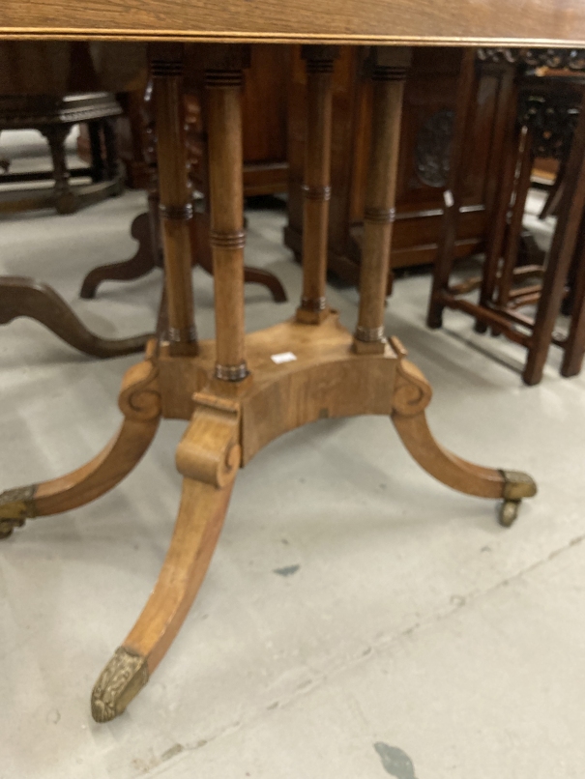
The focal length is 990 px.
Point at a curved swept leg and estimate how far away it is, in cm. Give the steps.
Position in the image: (181, 556)
Edges: (105, 721), (233, 405)
Apparent size = √((233 − 105)² + (721 − 405)²) = 341 px
Physical size ≈ 40.3 cm
Depth = focal length × physical size / apparent size = 990 × 40.3 / 341 = 117.0 cm
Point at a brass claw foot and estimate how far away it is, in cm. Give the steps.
Position in the image: (118, 684)
Edges: (96, 721), (136, 654)
Apparent size = √((136 − 96)² + (721 − 654)²) = 78 px
Physical size ≈ 8.6 cm
Depth = focal length × physical size / apparent size = 990 × 8.6 / 78 = 109.2 cm
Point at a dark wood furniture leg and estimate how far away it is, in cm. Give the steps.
Position in the image: (453, 187)
Edges: (434, 327), (471, 48)
Apparent size = √((471 − 434)² + (327 − 48)²) = 281 px
Physical size ≈ 51.7 cm
Depth = focal length × physical size / apparent size = 990 × 51.7 / 281 = 182.1 cm
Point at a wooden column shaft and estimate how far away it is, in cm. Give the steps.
Position in the image: (226, 215)
Edges: (223, 70), (229, 380)
Apparent size = √((229 − 223)² + (380 − 70)²) = 310 px
Physical size ≈ 35.5 cm
Depth = focal length × physical size / apparent size = 990 × 35.5 / 310 = 113.4 cm
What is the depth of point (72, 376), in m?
1.71
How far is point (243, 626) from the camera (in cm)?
121.0
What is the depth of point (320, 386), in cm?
129.4
